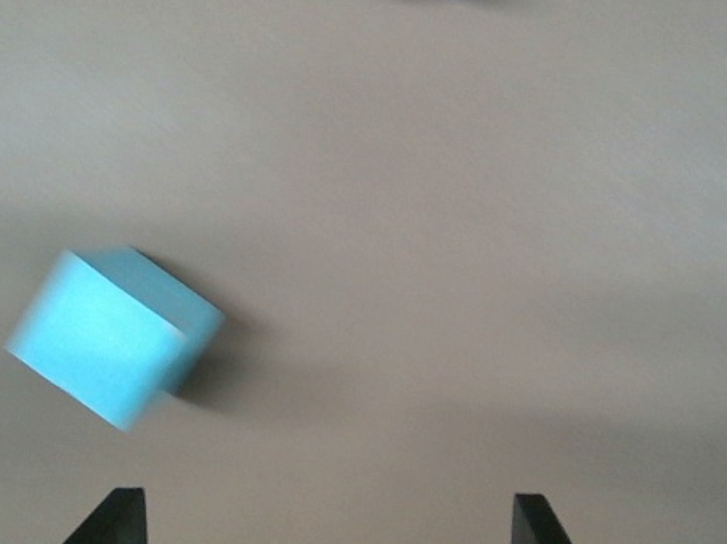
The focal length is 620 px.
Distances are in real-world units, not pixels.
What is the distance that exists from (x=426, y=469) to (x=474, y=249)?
12.4 centimetres

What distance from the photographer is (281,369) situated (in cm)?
34.2

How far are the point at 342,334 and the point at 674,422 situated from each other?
18.5cm

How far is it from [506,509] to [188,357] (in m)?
0.20

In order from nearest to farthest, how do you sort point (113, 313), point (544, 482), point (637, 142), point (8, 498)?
1. point (113, 313)
2. point (637, 142)
3. point (544, 482)
4. point (8, 498)

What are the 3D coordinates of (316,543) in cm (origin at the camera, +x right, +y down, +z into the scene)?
(-2.7, 15.5, 35.1)

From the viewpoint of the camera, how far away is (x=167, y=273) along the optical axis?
0.34 metres

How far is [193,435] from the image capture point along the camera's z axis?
13.76 inches

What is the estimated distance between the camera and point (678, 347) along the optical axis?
0.32 metres

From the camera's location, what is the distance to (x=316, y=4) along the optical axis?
321 mm

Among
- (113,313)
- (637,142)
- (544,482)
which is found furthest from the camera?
(544,482)

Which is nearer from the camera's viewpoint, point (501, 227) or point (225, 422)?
point (501, 227)

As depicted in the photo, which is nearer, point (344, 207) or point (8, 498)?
point (344, 207)

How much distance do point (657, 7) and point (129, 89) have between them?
27.3cm

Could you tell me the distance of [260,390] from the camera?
0.34 metres

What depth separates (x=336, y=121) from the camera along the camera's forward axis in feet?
1.07

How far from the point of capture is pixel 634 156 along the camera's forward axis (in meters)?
0.32

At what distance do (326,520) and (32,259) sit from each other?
0.22m

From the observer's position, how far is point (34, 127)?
1.110 feet

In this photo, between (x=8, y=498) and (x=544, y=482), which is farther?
(x=8, y=498)

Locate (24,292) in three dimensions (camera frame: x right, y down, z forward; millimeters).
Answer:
(-190, 12, 349)

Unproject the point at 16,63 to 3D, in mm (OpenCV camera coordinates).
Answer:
(-186, -112, 335)

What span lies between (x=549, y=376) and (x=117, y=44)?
289 millimetres
